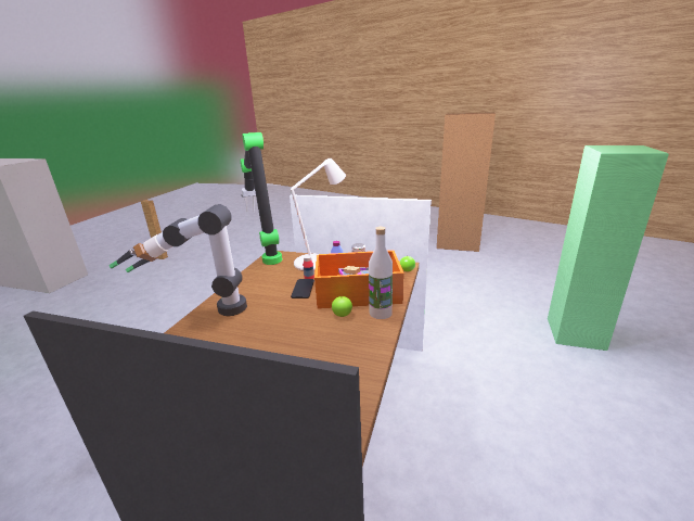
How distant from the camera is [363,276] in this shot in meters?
1.222

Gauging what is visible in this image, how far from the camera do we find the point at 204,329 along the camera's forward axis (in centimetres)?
117.9

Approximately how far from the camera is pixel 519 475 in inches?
56.09

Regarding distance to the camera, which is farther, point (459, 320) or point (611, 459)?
point (459, 320)

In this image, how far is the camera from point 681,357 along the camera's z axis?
1.997 meters

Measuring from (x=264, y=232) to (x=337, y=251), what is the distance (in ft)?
1.149

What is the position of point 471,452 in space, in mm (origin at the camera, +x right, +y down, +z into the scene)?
(521, 803, 1528)

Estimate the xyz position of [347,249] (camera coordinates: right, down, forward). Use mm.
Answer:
(3, -63, 2004)

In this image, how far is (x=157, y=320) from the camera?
255.9 cm

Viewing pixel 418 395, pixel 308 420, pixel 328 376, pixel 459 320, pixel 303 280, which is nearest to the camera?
pixel 328 376

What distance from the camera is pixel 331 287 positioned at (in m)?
1.233

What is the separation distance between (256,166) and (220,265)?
1.704ft

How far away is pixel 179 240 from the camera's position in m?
1.222

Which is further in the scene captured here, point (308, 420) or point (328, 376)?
point (308, 420)

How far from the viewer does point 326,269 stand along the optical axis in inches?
55.78

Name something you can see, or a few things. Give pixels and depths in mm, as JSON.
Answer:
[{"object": "bottle", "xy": [381, 279], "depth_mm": 1129}, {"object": "phone", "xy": [303, 289], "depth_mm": 1382}]

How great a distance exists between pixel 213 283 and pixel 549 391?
1.676 m

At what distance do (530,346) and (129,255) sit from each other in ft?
6.855
